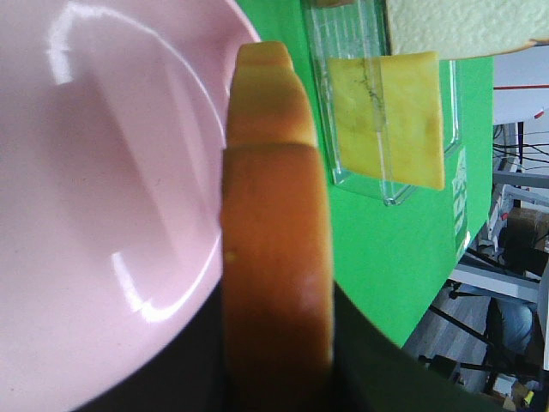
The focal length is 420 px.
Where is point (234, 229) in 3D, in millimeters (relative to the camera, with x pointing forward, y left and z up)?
(67, 6, -7)

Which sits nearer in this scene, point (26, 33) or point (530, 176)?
point (26, 33)

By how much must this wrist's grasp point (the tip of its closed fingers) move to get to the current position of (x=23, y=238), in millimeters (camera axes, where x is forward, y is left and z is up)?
(36, 92, 13)

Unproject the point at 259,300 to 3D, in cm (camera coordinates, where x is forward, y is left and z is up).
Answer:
(6.7, 0.2, -1.8)

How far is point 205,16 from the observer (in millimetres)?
185

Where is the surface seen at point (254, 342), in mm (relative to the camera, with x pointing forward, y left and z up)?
(68, 3, -25)

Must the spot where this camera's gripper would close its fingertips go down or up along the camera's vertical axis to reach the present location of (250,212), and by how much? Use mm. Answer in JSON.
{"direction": "up", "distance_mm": 28}

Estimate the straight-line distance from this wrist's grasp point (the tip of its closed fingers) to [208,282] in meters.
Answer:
0.108

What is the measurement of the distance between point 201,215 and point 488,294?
232.9cm

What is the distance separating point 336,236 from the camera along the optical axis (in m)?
0.329

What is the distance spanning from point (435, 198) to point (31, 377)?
41.7 centimetres

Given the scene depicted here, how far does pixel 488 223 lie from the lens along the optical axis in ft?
9.437

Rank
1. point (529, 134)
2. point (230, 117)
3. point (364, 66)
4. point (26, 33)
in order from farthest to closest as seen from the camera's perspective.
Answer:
point (529, 134) > point (364, 66) > point (26, 33) > point (230, 117)

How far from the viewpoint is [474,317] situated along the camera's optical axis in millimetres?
3127

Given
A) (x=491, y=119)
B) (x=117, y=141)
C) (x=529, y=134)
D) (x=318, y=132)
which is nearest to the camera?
(x=117, y=141)

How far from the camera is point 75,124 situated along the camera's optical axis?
166 mm

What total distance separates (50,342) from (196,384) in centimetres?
13.2

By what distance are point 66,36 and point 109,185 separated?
0.195 ft

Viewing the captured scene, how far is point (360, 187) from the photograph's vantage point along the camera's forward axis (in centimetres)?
29.8

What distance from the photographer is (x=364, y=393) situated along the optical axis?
0.206 feet

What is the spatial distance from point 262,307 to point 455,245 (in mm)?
541

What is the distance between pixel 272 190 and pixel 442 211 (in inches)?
18.56

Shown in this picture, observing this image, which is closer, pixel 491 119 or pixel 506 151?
pixel 491 119

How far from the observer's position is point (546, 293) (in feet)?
5.125

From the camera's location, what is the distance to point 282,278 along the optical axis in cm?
6.6

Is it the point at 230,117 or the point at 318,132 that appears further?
the point at 318,132

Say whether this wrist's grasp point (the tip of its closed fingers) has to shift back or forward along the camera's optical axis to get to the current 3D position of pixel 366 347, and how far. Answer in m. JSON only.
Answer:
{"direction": "back", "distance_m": 0.042}
